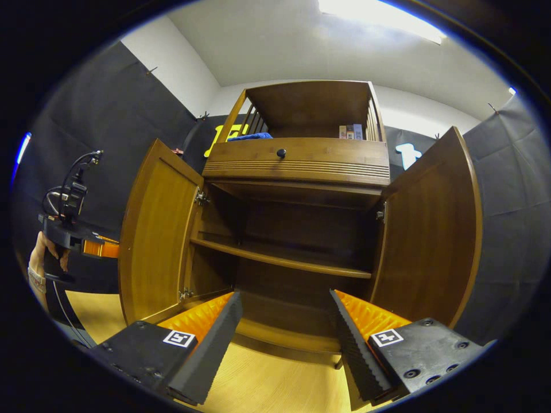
[request] Estimate depth: pixel (329,147). No need to be exact.
[reply] It's 47 centimetres away.
[request] Pixel (274,313) or pixel (186,204): which one is nearer the camera?
[reply] The nearer one is pixel (186,204).
[request] camera to pixel (265,285) distance pls
No need to be exact.
[reply] Estimated at 77 centimetres.
[request] Estimate the real-world distance between pixel (329,147) and pixel (265,285). No need to be exact.
[reply] Straight line: 69 centimetres.
[request] camera to pixel (357,120) distance pls
No need to be exact.
[reply] Estimated at 83 centimetres.
[request] What is the direct line distance between pixel (357,120) and pixel (186,204)? No need to be exact.
[reply] 93 centimetres or so.
